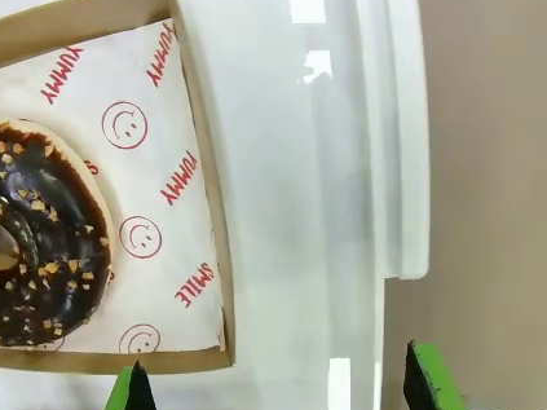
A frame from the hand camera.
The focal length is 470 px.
**Question:** At what distance from the camera does pixel (x=400, y=126) appear (inches)? Digits only.
**Answer:** 5.6

**Question:** What's the camera-distance offset of pixel (x=327, y=391) beyond pixel (x=502, y=51) (inches)? Digits only.
**Answer:** 1.6

**Question:** Along the viewing direction, how far away is pixel (x=166, y=34) (inches)? Digits only.
**Answer:** 5.8

**Question:** Depth to pixel (x=344, y=48), please. Answer in inches. Digits only.
**Answer:** 5.9

